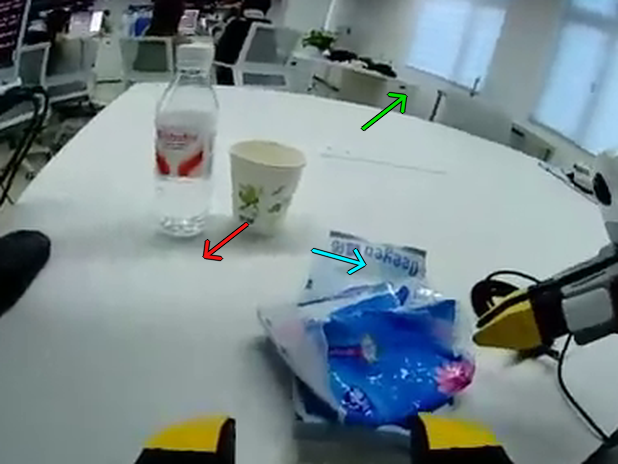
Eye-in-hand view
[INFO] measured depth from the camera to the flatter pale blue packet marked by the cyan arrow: 12.4 in
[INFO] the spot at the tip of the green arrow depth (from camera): 130.4 in
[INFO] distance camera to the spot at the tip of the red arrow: 11.8 in
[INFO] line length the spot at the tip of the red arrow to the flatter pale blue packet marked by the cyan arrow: 5.7 in
